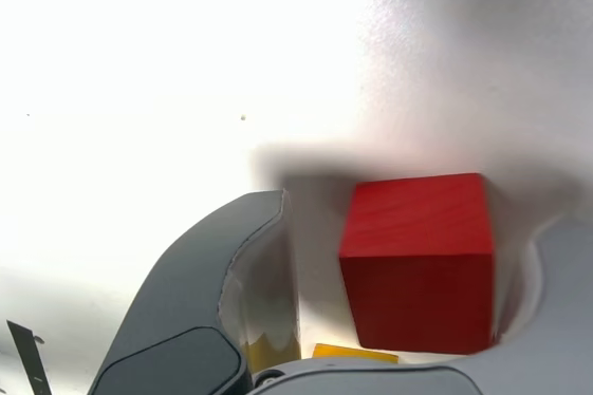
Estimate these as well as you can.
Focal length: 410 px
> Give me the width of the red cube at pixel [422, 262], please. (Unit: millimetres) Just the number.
39
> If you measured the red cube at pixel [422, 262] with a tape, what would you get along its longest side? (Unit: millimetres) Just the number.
55
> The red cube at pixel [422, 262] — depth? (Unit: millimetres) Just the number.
109
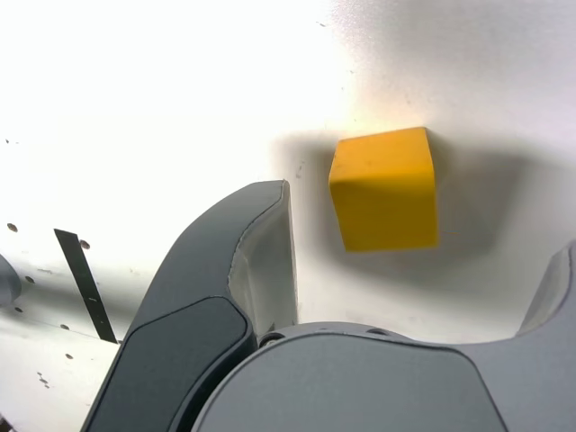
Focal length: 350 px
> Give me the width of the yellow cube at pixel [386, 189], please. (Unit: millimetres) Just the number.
40
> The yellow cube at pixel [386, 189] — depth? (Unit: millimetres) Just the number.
138
